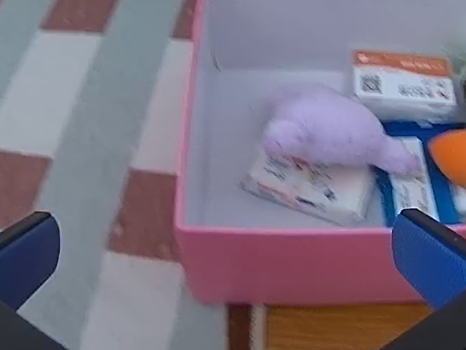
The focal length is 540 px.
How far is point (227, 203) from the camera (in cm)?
37.2
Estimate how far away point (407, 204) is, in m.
0.341
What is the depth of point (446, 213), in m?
0.335
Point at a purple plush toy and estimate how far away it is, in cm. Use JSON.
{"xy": [317, 125], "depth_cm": 33.1}
